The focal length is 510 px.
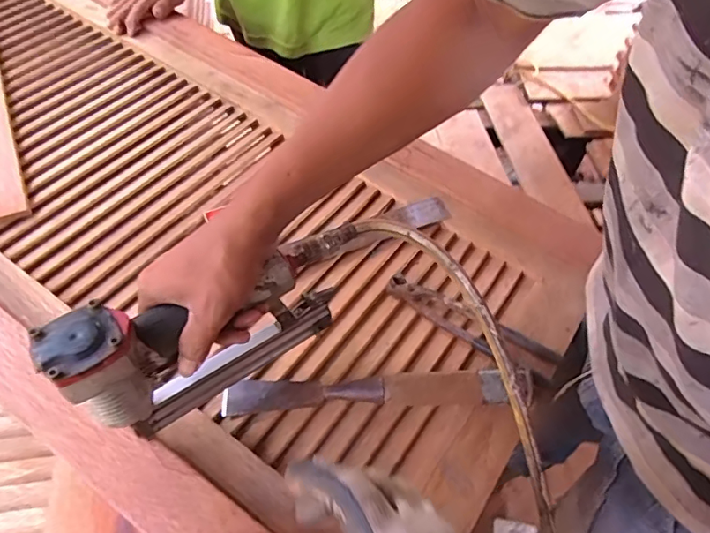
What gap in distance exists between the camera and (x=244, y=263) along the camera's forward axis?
0.382m

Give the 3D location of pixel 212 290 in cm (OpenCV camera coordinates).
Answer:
(-10.4, 1.8, 37.2)

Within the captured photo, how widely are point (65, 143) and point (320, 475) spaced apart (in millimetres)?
689

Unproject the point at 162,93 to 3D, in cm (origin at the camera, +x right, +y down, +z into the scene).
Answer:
(-30.9, -27.7, 83.5)

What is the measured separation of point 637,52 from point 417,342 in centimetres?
39.1

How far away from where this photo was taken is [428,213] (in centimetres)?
69.8

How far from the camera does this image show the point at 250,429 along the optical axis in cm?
52.1

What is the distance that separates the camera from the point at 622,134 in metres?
0.297

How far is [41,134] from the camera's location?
767mm

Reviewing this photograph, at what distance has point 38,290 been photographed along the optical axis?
599mm

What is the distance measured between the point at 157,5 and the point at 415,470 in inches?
33.89

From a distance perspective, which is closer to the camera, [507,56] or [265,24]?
[507,56]

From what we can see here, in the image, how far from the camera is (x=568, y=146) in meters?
2.097

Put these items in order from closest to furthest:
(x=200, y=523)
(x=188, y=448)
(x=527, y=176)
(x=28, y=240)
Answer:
(x=200, y=523) → (x=188, y=448) → (x=28, y=240) → (x=527, y=176)

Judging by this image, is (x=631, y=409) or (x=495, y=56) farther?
(x=631, y=409)

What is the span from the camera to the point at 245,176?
0.739 meters

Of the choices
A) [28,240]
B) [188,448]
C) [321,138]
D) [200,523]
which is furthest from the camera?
[28,240]

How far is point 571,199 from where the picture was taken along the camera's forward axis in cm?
189.0

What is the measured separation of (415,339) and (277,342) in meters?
0.171

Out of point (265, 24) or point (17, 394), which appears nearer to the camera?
point (17, 394)

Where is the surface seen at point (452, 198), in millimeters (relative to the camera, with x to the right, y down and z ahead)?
(138, -96, 714)

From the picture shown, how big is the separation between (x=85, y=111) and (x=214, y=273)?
581 mm

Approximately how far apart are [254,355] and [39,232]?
0.363m
